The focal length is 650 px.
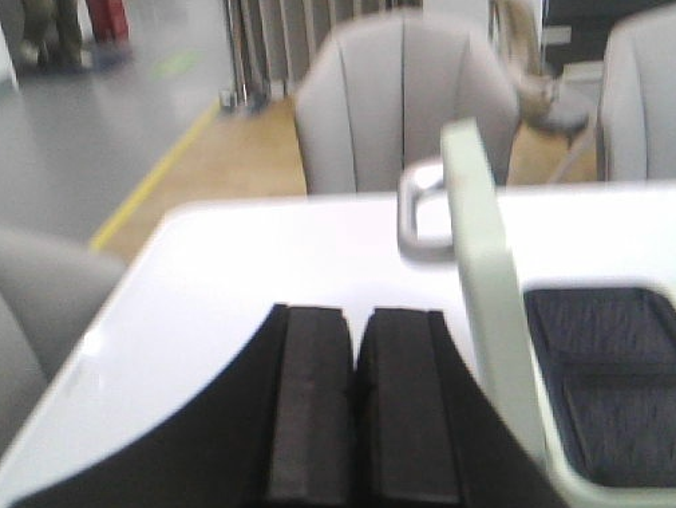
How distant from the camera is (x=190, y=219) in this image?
99.5cm

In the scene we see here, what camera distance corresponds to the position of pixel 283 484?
0.252 ft

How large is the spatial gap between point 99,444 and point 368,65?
1.11 m

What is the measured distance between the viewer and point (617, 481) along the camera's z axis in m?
0.45

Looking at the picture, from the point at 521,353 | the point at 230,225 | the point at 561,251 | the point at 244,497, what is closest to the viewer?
the point at 244,497

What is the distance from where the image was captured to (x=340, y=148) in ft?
5.06

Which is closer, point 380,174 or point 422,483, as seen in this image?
point 422,483

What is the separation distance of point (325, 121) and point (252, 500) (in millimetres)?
1452

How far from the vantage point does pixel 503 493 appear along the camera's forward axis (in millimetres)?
74

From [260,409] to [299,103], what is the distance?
140.8cm

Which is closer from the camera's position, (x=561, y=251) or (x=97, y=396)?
(x=97, y=396)

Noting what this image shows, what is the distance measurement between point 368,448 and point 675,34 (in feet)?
5.00

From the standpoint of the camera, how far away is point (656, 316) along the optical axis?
0.60 metres

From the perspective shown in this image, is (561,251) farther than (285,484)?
Yes

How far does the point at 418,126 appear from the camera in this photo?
1.55 meters

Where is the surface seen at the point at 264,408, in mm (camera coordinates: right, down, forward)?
(-9, 19, 86)

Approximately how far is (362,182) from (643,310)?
1.05m

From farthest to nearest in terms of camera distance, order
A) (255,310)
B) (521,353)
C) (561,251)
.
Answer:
(561,251)
(255,310)
(521,353)

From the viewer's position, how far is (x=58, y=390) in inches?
26.58

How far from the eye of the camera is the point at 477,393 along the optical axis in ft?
0.30

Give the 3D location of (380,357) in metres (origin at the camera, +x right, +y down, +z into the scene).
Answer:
(0.006, 0.015, 0.097)

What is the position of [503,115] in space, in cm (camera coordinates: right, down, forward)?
(36.1, -29.9, 139.9)

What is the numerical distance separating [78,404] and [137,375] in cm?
5.9
